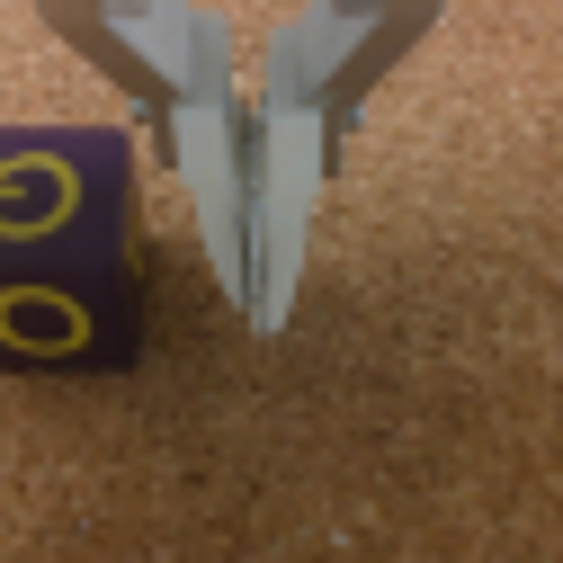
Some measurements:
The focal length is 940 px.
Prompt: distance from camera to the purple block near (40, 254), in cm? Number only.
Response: 16.2

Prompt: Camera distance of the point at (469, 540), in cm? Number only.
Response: 17.2

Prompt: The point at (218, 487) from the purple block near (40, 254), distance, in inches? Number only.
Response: 2.2

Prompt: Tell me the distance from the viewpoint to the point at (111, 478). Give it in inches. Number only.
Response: 7.0

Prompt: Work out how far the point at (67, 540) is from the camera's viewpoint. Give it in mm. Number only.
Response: 171

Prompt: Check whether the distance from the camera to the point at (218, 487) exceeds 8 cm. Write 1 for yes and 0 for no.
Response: 1

